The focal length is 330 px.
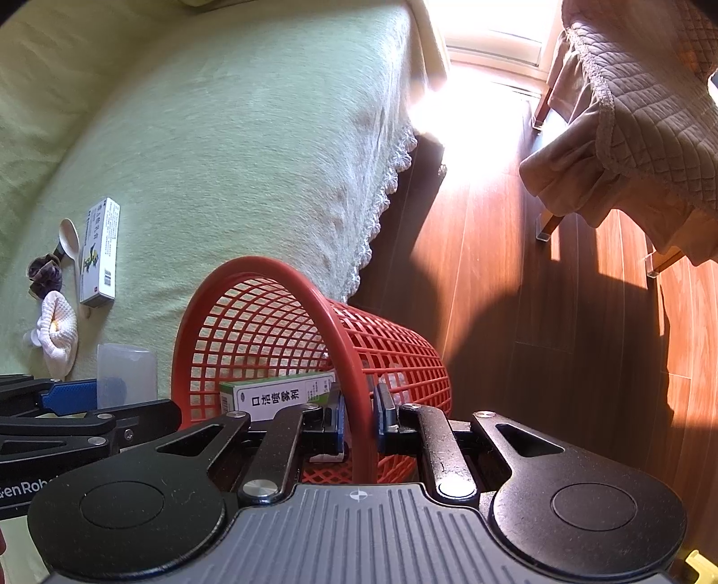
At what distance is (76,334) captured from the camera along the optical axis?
27.6 centimetres

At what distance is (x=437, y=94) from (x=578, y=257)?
0.55 metres

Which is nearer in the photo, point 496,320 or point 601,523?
point 601,523

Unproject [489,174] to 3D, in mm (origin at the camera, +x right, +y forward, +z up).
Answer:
(356, 815, 336)

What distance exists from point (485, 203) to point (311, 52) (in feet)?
1.79

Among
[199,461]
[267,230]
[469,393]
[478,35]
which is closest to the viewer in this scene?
[199,461]

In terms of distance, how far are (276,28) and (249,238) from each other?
46.9cm

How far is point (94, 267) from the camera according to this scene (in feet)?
0.91

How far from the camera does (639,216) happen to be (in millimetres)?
438

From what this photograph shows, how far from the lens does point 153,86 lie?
0.43 metres

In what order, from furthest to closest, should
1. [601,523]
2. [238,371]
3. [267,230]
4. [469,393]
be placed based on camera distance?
[469,393] → [267,230] → [238,371] → [601,523]

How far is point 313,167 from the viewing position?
0.34 m

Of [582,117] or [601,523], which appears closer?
[601,523]

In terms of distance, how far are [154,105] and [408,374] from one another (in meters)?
0.55

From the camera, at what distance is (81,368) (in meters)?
0.27

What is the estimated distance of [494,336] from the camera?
0.68m

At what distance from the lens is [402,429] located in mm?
94

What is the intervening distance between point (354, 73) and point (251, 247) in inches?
12.28

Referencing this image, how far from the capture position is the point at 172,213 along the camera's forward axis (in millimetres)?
328

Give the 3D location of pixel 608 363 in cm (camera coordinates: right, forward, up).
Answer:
(58.5, 61.9, -14.5)

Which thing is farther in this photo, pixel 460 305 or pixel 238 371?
pixel 460 305

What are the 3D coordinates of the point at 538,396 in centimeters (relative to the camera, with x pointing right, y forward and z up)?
(39.0, 63.0, -20.4)

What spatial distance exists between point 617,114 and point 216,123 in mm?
578
